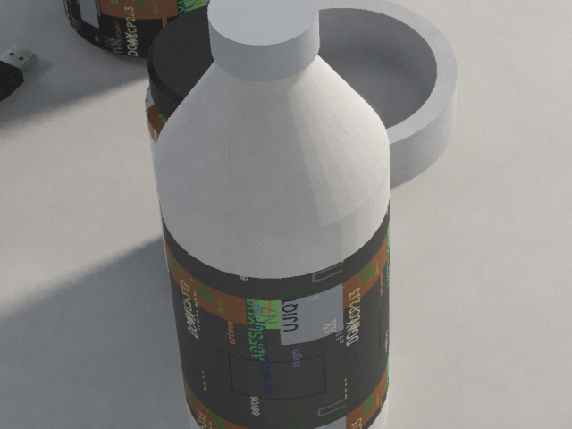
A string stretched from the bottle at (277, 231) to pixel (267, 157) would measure two centimetres.
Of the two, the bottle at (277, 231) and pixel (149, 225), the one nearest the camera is the bottle at (277, 231).
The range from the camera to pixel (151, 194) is sixty-seven centimetres.
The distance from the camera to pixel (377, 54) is seventy-two centimetres.
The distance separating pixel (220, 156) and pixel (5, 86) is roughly twenty-five centimetres.
